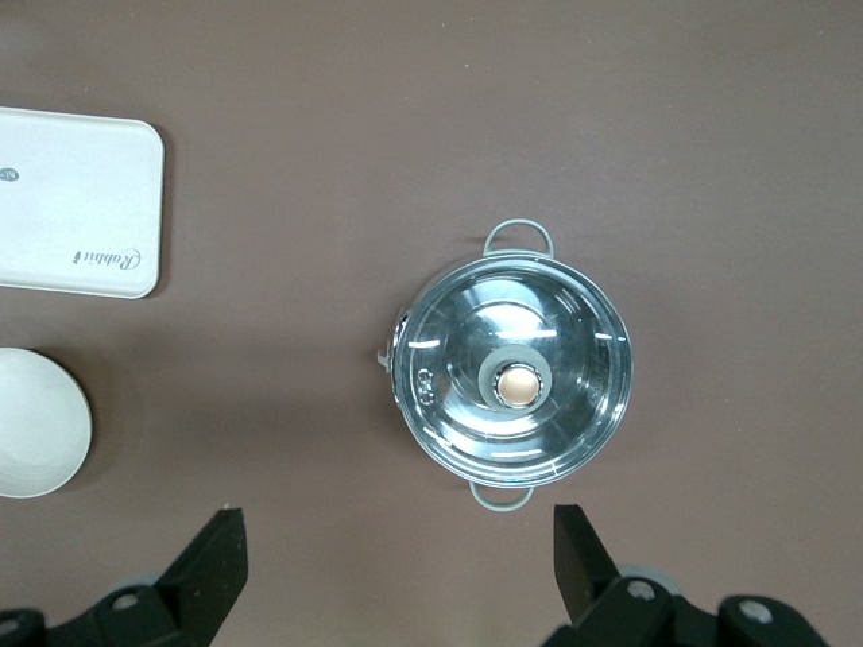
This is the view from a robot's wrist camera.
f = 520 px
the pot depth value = 0.50 m
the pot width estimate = 0.24 m
